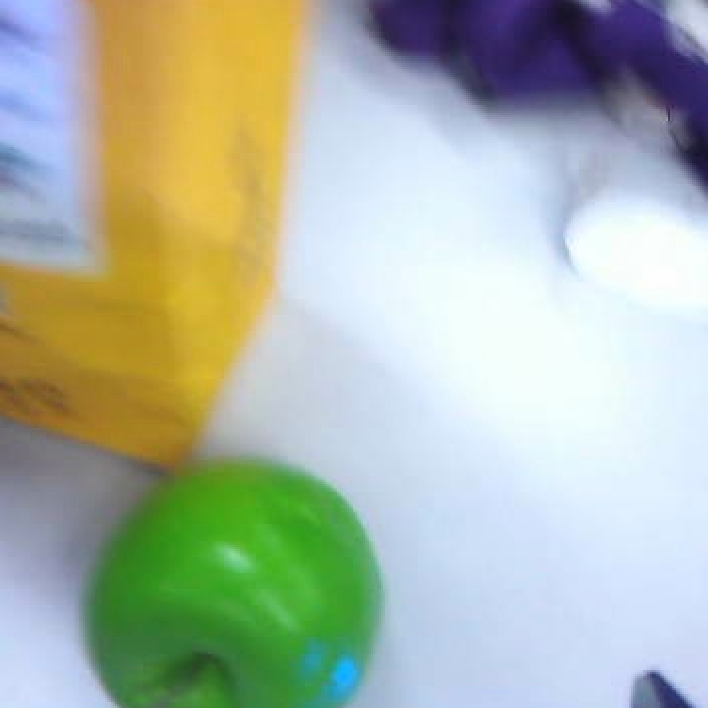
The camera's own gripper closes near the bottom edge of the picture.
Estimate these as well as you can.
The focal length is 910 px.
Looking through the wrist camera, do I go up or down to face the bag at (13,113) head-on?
Up.
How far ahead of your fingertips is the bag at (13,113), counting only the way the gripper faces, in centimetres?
About 12.5 cm.
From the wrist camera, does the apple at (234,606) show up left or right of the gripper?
Left.
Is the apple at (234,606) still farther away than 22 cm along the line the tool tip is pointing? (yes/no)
No.
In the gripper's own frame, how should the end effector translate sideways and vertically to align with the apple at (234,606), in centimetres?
Left 2.5 cm and down 9.3 cm.
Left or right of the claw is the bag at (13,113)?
Left.
